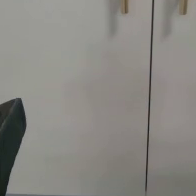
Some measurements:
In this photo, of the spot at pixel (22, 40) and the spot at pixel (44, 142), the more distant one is the spot at pixel (44, 142).
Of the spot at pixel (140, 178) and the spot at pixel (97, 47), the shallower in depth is the spot at pixel (97, 47).
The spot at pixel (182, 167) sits 68.2 cm from the camera.
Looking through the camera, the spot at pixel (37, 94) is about 60.0 cm away.
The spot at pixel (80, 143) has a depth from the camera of 66.5 cm.
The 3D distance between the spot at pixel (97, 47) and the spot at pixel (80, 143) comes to 22.0 cm.
